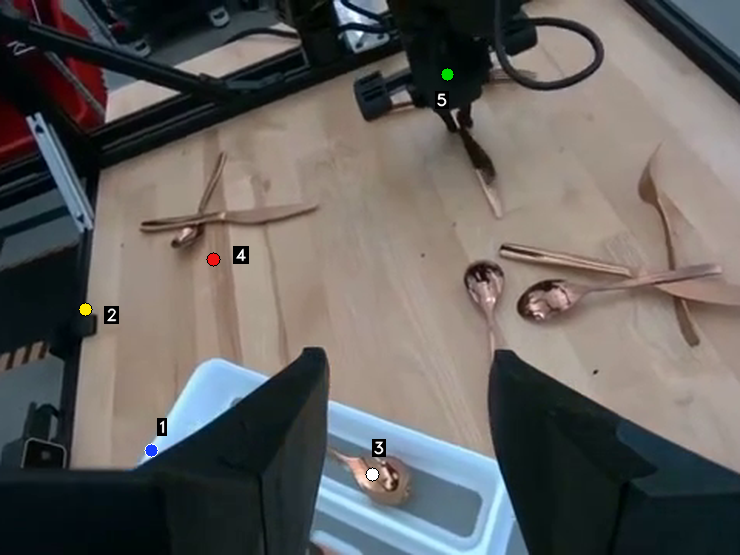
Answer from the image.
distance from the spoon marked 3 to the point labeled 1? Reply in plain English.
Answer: 17.9 centimeters
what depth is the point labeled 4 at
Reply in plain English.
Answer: About 55.4 centimeters.
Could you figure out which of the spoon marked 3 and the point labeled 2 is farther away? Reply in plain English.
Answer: My answer is the point labeled 2.
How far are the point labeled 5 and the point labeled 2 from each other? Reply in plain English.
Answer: The distance is about 46.7 centimeters.
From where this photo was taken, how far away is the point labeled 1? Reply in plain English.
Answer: It's 39.5 centimeters away.
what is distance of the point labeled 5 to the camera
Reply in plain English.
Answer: The depth is 44.6 centimeters.
